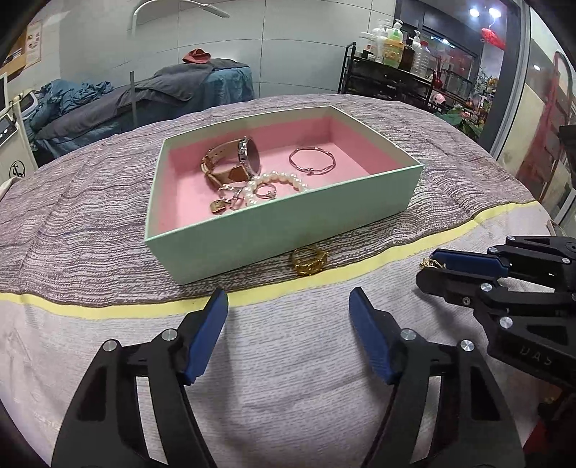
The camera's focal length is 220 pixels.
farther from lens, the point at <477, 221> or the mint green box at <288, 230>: The point at <477, 221>
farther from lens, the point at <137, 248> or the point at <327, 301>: The point at <137, 248>
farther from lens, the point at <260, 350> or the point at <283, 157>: The point at <283, 157>
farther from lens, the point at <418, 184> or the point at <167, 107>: The point at <167, 107>
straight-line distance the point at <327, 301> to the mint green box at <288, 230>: 5.0 cm
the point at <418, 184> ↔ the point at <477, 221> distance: 7.8 cm
